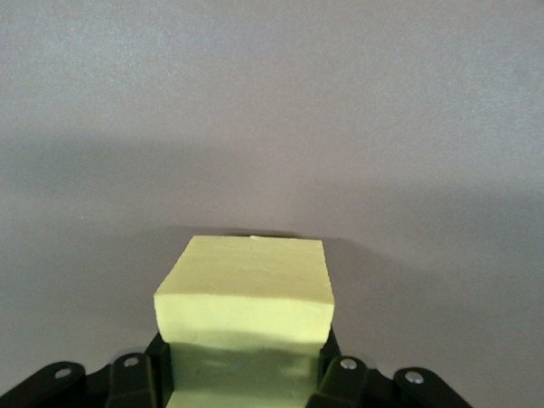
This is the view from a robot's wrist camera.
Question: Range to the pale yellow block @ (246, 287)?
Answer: 124 millimeters

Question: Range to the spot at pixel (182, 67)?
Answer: 185 millimeters

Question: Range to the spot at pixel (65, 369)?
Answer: 105 millimeters

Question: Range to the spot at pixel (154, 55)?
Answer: 185 millimeters

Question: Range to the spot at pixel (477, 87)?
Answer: 175 millimeters

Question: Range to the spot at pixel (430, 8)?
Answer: 169 millimeters

